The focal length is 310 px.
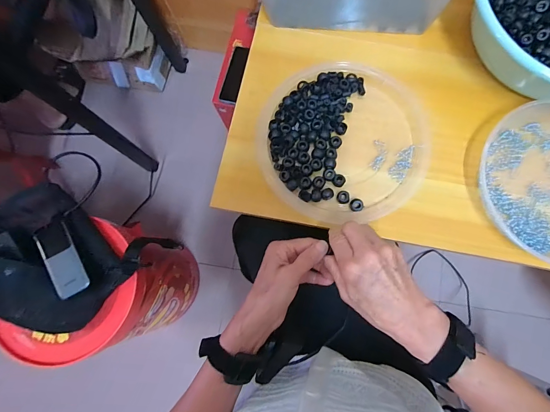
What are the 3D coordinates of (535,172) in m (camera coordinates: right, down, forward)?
(0.363, -0.047, 0.398)

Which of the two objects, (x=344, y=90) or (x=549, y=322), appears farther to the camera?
(x=549, y=322)

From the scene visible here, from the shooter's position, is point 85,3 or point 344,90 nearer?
point 344,90

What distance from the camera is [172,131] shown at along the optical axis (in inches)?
40.47

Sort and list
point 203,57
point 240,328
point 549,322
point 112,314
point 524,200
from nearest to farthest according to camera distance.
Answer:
point 240,328, point 524,200, point 112,314, point 549,322, point 203,57

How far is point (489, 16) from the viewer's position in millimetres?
362

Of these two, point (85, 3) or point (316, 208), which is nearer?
point (316, 208)

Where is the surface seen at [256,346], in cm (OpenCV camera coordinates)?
(-1.8, 14.6, 32.7)

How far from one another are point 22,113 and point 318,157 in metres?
0.864

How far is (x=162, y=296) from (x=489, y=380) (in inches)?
23.92

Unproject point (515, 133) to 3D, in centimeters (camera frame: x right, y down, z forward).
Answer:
(34.3, -10.3, 40.9)

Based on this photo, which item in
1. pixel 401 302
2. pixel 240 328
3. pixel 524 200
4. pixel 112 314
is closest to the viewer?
pixel 401 302

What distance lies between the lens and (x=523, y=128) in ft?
1.367

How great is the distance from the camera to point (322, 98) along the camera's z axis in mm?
443

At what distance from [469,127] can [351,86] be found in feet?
0.598

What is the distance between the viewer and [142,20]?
88.1 centimetres

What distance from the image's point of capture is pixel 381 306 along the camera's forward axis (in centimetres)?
28.3

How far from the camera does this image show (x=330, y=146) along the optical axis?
1.413 ft

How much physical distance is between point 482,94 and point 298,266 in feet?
1.237

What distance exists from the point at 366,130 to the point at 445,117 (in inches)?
4.84

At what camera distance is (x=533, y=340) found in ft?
2.593

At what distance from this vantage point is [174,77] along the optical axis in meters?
1.057

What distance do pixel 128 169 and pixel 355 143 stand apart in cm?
84.5
